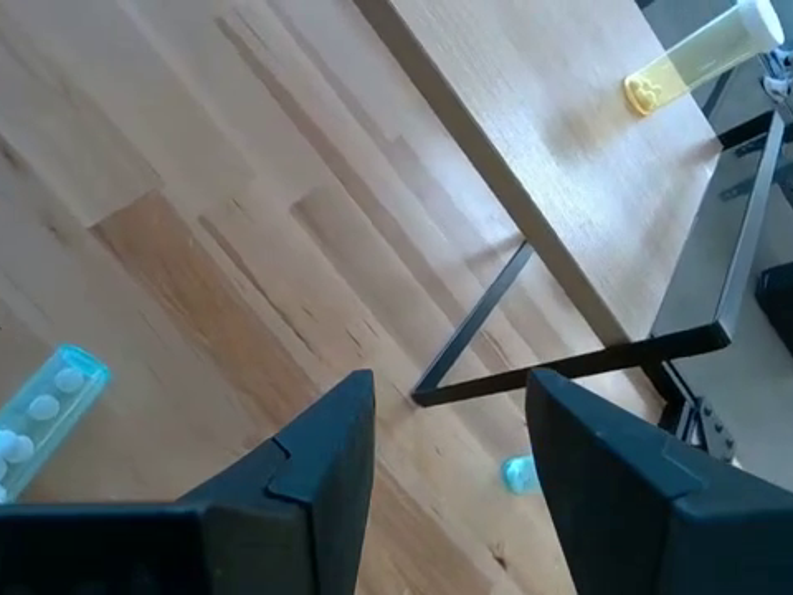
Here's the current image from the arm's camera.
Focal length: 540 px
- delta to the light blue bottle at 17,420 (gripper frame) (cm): left: 15.7; down: 5.6; forward: 7.3
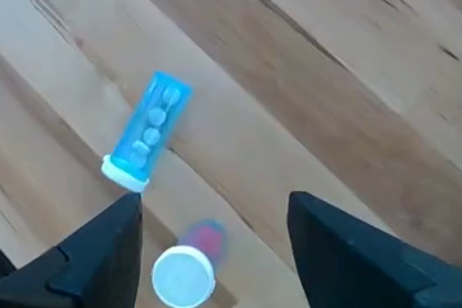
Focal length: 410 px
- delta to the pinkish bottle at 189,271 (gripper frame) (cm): left: 0.8; down: 6.0; forward: 4.9
